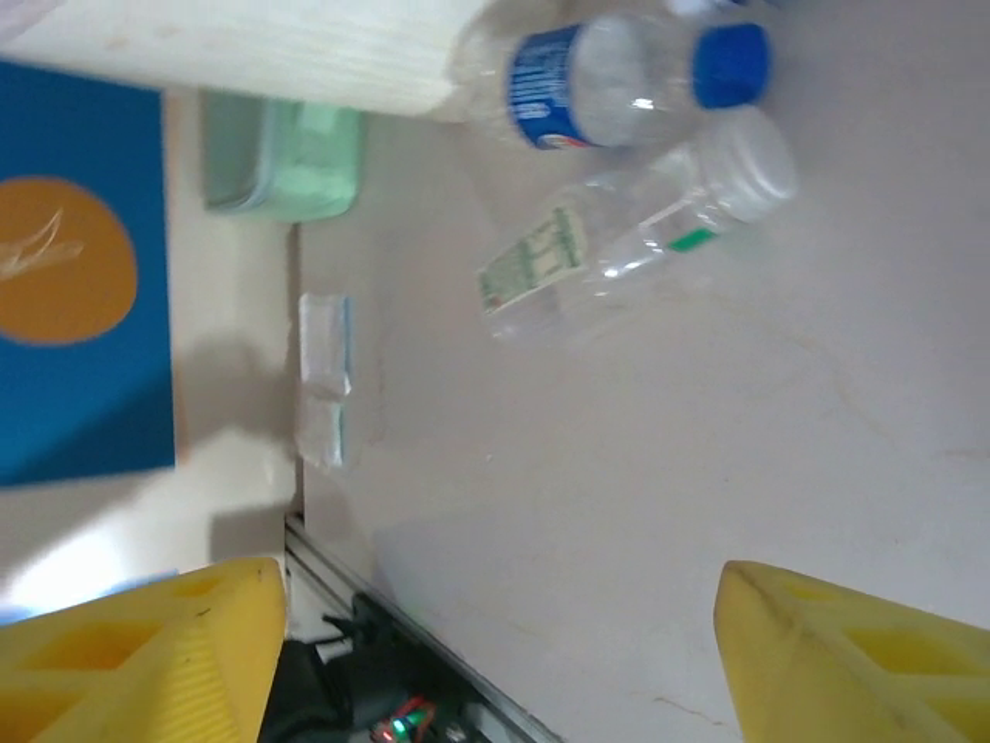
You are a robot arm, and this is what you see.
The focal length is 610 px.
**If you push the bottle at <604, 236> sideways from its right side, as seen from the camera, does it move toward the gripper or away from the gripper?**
toward the gripper

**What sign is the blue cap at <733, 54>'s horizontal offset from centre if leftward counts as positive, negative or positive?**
negative

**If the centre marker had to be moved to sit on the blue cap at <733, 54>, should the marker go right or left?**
right

